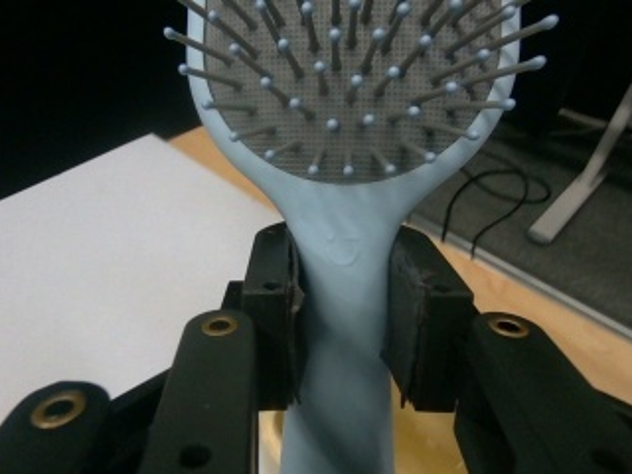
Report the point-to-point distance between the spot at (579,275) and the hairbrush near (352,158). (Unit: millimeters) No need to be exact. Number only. 1375
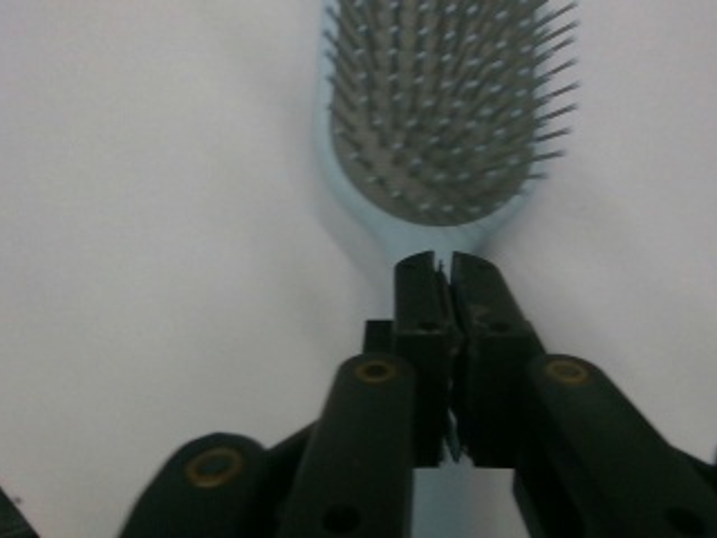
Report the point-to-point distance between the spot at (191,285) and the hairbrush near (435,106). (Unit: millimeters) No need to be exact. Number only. 88
